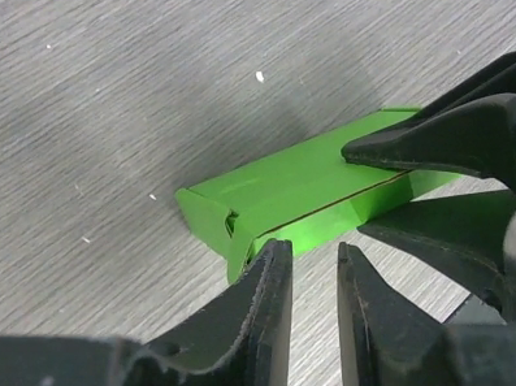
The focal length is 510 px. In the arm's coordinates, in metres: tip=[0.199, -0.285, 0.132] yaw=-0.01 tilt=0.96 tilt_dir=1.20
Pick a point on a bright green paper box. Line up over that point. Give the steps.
Bright green paper box: at (302, 195)
Spot straight below the gripper: (209, 226)
Gap right in the picture ≈ 0.013 m
Gap up in the picture ≈ 0.016 m
Picture right, in the arm's axes = (cos(yaw), sin(yaw)) = (cos(-0.01), sin(-0.01)) = (1.000, -0.010)
Picture up, in the arm's axes = (-sin(yaw), cos(yaw)) = (0.010, 1.000)
Move = gap right * picture right + gap up * picture up = 0.013 * (1.000, -0.010) + 0.016 * (0.010, 1.000) = (0.013, 0.016) m
Goal = tip + move = (0.199, -0.285) + (0.013, 0.016) = (0.212, -0.269) m
Distance to move = sqrt(0.013^2 + 0.016^2) = 0.021 m
Lined up already (within 0.02 m)? 0.021 >= 0.02, so no
